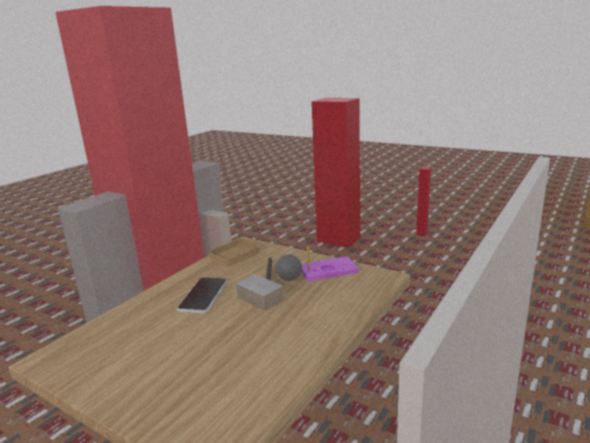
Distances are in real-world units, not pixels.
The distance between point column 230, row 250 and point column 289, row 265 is 0.287 m.
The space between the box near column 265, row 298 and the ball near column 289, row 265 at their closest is 0.052 m.
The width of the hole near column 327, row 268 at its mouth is 0.038 m.
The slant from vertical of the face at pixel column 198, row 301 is 90°.
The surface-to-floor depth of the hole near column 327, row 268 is 0.009 m.
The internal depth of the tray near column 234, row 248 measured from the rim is 0.020 m.
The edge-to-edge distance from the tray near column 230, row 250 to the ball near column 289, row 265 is 0.146 m.
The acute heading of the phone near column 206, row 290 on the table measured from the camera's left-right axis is 79°.
